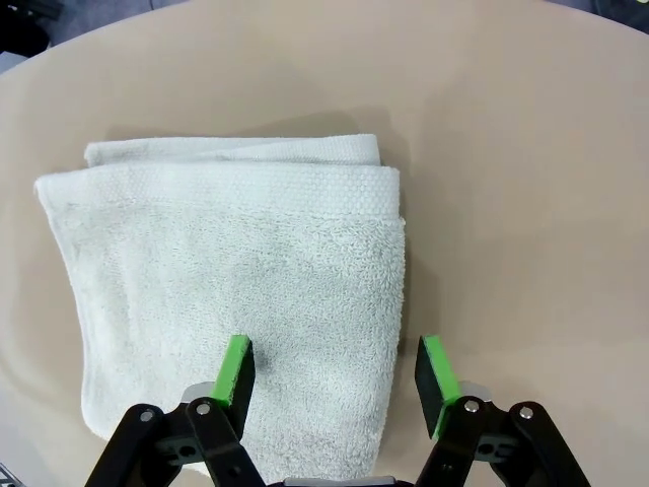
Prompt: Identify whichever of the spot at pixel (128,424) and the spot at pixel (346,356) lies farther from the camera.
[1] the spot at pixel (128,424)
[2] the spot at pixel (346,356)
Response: [2]

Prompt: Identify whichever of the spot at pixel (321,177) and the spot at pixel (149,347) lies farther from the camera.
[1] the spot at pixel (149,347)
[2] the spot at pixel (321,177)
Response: [1]

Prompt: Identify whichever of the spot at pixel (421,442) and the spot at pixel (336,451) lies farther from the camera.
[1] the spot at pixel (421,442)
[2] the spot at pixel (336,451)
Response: [1]

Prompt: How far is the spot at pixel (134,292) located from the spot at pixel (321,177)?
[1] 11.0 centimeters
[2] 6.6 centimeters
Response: [1]

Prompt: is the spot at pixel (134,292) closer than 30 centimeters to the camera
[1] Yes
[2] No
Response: [1]

